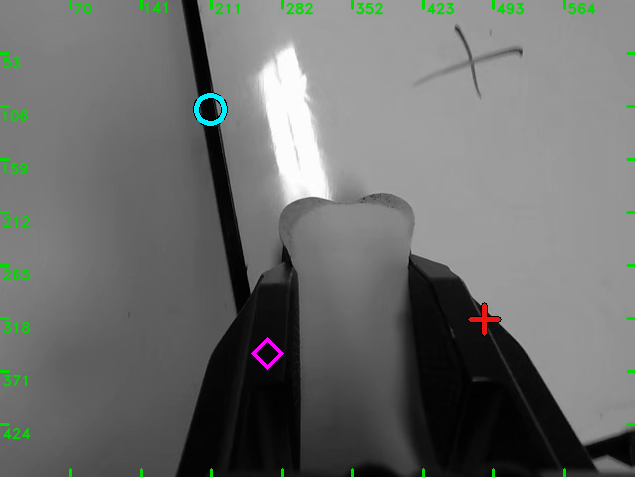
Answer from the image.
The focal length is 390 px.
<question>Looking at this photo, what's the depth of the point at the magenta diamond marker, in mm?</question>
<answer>65</answer>
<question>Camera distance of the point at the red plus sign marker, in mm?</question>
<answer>72</answer>
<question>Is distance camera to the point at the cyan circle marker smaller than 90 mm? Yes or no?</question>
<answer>No</answer>
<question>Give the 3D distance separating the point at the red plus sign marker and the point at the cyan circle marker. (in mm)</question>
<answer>101</answer>
